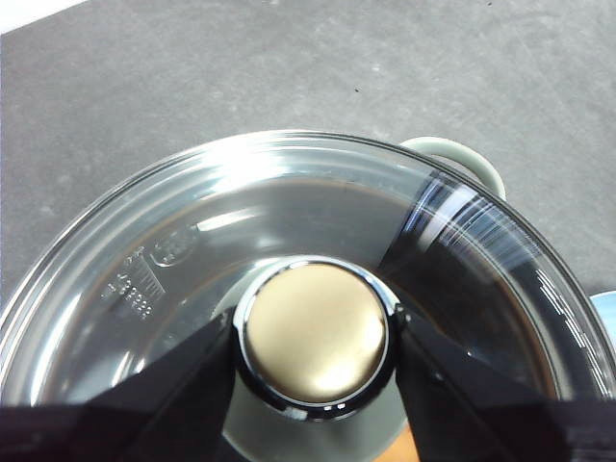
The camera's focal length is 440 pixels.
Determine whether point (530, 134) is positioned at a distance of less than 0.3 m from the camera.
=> No.
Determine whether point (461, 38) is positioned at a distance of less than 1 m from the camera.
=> Yes.
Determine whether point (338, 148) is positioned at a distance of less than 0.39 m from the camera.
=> Yes.
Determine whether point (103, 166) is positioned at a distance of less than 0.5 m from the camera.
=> Yes.
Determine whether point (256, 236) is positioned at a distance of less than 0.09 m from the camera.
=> No.
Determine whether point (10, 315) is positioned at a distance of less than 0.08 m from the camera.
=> No.
